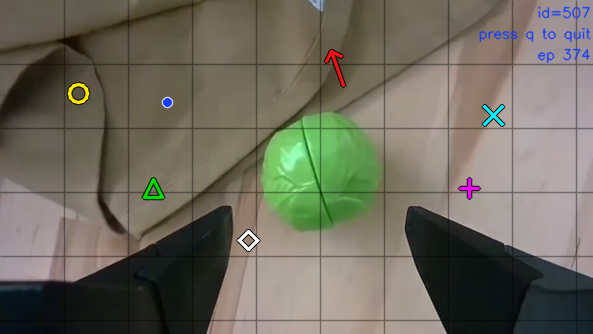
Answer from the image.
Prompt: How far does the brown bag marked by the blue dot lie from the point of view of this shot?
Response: approximately 148 millimeters

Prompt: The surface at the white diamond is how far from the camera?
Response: approximately 160 millimeters

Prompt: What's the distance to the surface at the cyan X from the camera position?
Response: approximately 160 millimeters

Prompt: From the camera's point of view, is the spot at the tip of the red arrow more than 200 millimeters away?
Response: nope

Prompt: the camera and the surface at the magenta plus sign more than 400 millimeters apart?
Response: nope

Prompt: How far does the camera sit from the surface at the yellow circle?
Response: approximately 143 millimeters

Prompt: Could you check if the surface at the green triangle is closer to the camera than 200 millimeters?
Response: yep

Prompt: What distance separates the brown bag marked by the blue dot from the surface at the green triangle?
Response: approximately 43 millimeters

